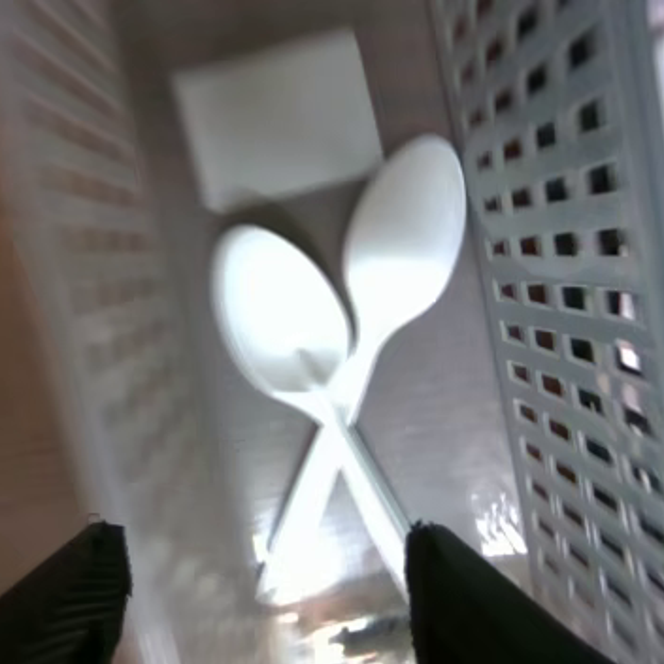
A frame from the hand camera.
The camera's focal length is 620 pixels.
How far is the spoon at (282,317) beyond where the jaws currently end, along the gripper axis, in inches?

~4.6 inches.

